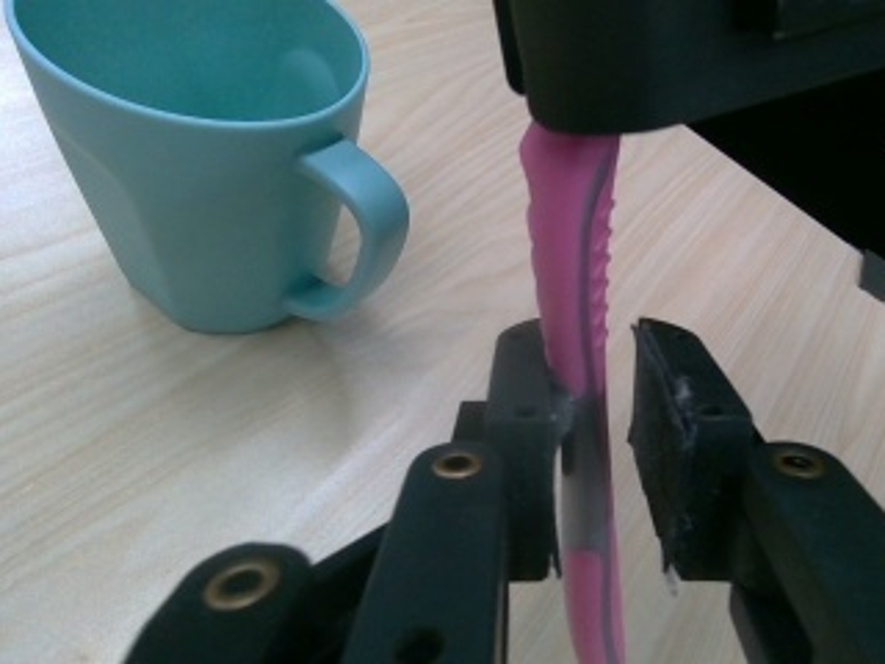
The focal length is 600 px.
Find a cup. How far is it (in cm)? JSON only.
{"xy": [200, 92], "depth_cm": 21.2}
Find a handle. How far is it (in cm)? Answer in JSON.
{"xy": [338, 164], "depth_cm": 16.3}
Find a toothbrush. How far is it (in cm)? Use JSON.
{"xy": [571, 161], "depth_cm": 7.6}
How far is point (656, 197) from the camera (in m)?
0.371
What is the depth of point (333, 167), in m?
0.162
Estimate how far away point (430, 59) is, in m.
0.371
